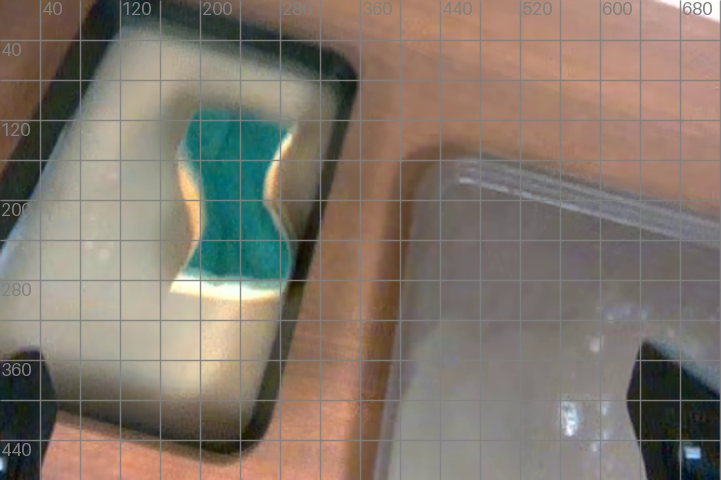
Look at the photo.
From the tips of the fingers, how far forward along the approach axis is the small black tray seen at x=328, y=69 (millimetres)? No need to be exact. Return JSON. {"result_mm": 347}
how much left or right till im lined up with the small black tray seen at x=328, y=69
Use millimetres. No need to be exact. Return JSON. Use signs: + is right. {"right_mm": -13}
